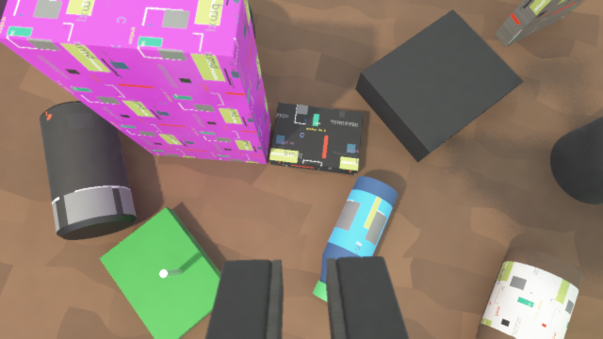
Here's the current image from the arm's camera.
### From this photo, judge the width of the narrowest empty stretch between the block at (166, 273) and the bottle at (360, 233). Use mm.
76 mm

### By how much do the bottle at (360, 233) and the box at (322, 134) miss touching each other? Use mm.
7 mm

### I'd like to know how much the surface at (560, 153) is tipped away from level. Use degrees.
89°

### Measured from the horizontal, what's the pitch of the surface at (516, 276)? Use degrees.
61°

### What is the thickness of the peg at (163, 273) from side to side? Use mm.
6 mm

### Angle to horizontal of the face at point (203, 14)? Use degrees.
0°

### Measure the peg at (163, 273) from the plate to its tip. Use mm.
41 mm

